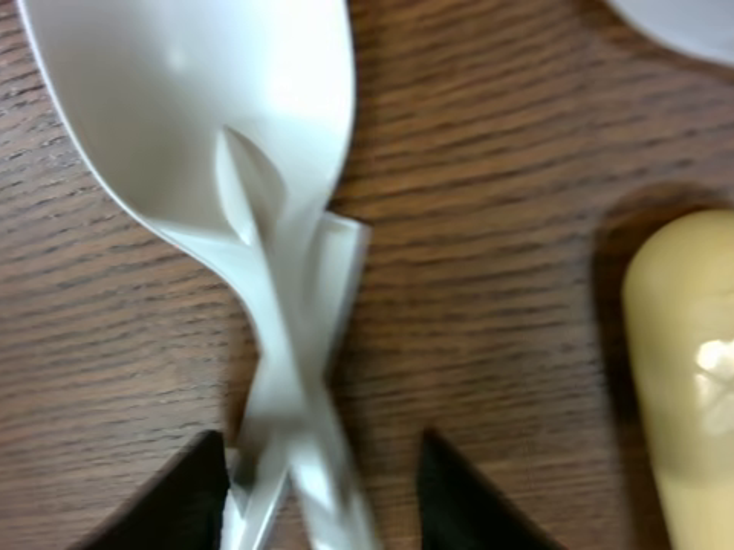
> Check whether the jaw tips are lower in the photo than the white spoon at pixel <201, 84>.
Yes.
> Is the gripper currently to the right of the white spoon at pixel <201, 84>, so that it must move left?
Yes.
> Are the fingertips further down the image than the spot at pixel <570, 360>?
Yes.
